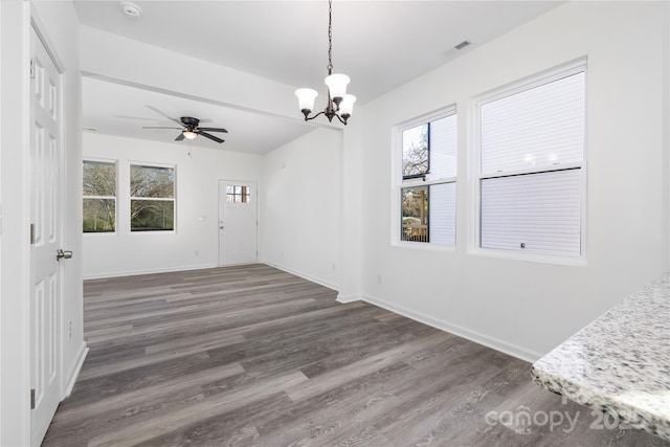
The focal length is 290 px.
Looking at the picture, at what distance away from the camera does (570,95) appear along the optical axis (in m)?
2.30

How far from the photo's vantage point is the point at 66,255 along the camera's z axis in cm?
188

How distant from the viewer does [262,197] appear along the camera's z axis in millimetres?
7516

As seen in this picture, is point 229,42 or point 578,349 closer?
point 578,349

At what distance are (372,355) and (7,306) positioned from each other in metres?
2.27

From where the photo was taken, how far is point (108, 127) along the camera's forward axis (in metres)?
5.18

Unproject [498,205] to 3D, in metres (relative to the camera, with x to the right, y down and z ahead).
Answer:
(1.54, -0.17, 2.75)

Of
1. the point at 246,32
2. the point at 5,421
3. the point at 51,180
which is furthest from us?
the point at 246,32

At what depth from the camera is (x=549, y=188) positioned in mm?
2406

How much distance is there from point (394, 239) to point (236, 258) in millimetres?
4725

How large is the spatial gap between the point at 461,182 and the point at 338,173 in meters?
1.94

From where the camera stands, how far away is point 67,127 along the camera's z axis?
208cm

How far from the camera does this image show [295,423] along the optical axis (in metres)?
1.70

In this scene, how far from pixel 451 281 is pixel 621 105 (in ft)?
6.22

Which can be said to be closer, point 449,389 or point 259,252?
point 449,389

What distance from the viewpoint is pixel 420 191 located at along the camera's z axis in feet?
11.4

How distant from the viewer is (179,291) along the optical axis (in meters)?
4.65

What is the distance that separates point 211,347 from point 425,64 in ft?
11.5

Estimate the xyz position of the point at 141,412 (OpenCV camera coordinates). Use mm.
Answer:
(-1183, 1160, 1788)

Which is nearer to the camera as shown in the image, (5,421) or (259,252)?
(5,421)

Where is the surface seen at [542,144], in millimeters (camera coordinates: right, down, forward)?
(1743, -659, 2449)

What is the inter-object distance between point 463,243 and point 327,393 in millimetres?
1894

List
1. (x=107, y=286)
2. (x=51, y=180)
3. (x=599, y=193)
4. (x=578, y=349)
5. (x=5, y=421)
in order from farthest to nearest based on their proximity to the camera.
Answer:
(x=107, y=286)
(x=599, y=193)
(x=51, y=180)
(x=5, y=421)
(x=578, y=349)
